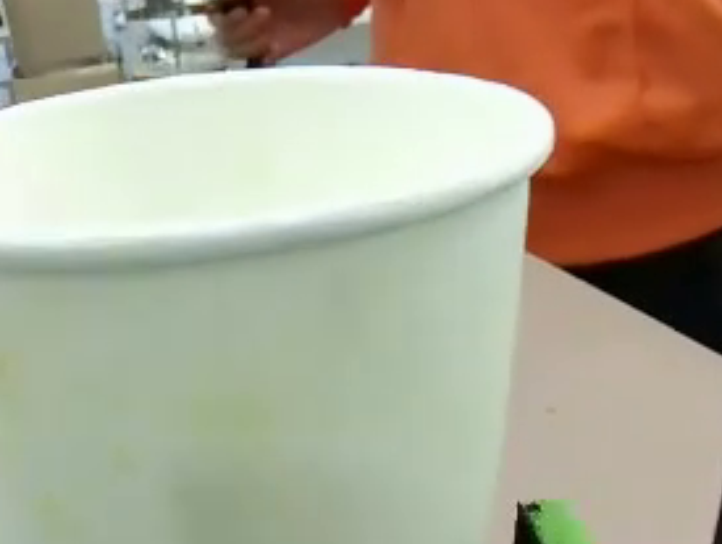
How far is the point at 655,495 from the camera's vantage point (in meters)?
0.313

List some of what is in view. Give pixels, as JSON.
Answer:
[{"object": "cup", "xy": [206, 429]}]

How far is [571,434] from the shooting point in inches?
13.91

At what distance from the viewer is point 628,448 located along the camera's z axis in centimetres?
34.2

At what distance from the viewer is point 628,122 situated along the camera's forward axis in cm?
51.4

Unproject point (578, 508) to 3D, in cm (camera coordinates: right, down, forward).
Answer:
(7.5, 7.8, 30.9)

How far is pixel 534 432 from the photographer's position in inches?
14.04

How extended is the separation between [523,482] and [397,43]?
0.377 meters

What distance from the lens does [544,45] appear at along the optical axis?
1.752ft

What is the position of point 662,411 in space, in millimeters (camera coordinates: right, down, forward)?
(120, 54, 364)

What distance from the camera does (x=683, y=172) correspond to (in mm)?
540

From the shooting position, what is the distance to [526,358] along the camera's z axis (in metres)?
0.414
